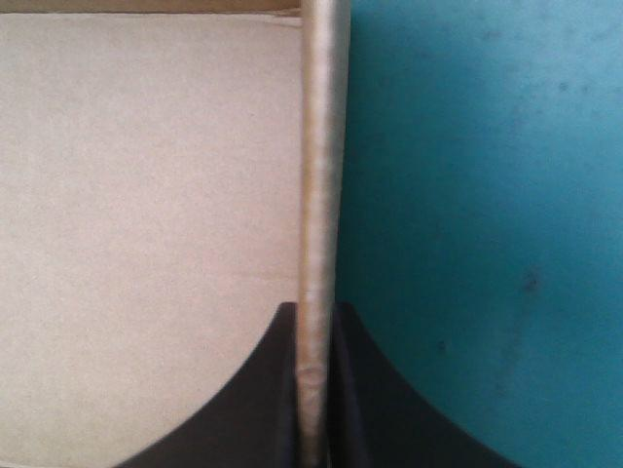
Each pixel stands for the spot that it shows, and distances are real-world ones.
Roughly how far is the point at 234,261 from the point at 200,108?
0.060 meters

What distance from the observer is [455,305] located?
160mm

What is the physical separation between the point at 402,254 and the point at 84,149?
0.426 feet

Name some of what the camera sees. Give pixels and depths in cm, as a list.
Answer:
- bare desk [487,195]: 15.1 cm

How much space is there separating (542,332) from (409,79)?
0.090 meters

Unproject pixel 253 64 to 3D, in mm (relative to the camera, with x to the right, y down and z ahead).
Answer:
(-21, -53, 174)

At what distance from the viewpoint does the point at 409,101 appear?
15.7 centimetres

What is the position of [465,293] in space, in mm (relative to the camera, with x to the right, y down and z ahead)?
(51, 27, 158)

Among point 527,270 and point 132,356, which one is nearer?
point 527,270

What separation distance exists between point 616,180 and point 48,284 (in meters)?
0.211

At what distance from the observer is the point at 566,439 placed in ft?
0.495

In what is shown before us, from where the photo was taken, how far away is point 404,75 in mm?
156

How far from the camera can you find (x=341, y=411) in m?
0.081

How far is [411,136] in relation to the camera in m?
0.158

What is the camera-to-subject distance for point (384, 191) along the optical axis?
0.164 meters

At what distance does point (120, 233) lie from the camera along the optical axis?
19.5 centimetres

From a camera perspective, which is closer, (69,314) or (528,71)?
(528,71)

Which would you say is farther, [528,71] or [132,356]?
[132,356]
